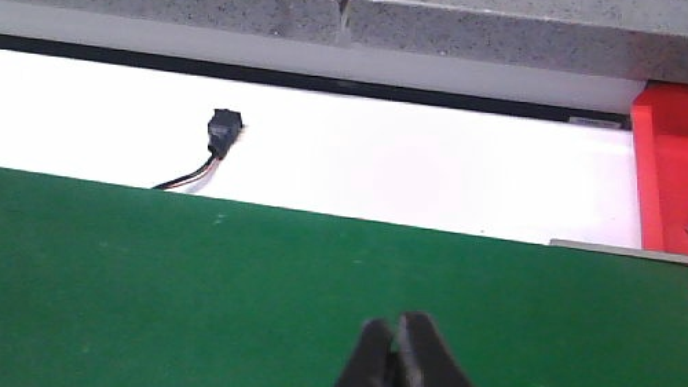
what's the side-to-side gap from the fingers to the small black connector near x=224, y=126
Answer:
Approximately 12.7cm left.
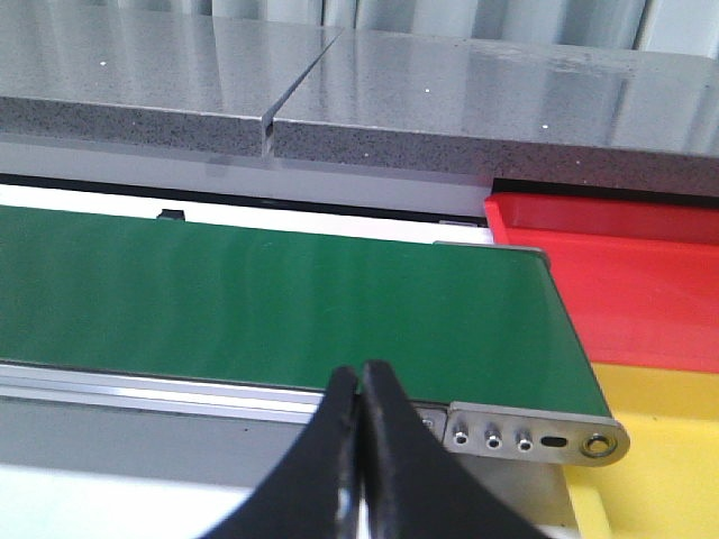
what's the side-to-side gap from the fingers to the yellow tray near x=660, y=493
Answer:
Approximately 15.7cm right.
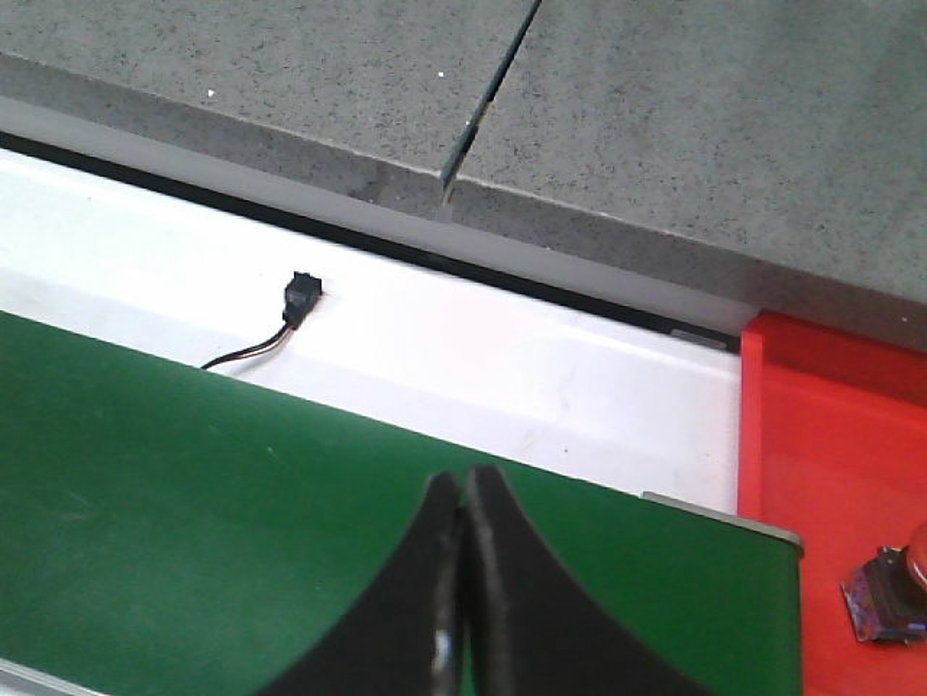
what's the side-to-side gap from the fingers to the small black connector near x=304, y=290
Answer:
Approximately 11.1cm left.
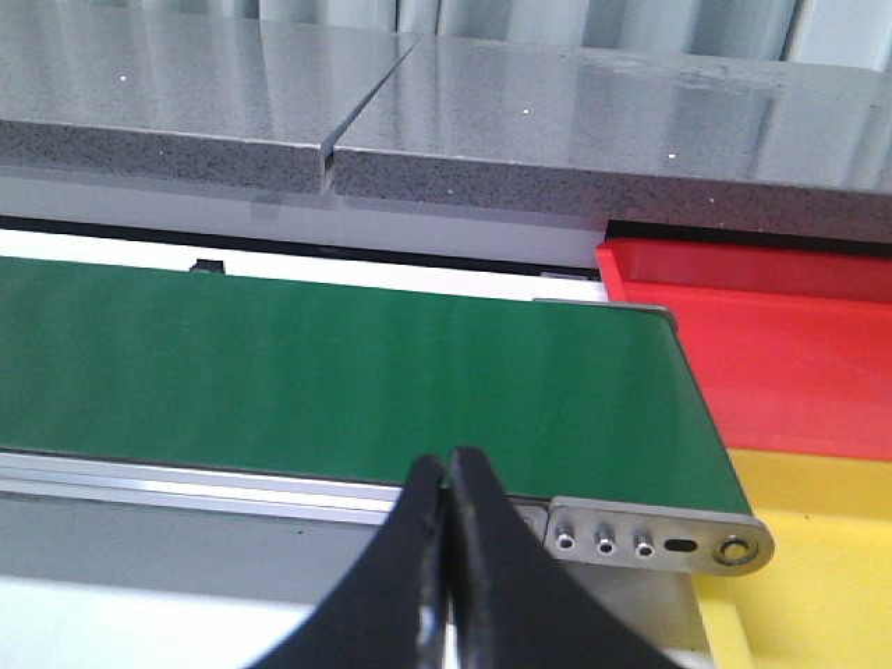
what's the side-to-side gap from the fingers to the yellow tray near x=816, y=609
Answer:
Approximately 15.6cm right.
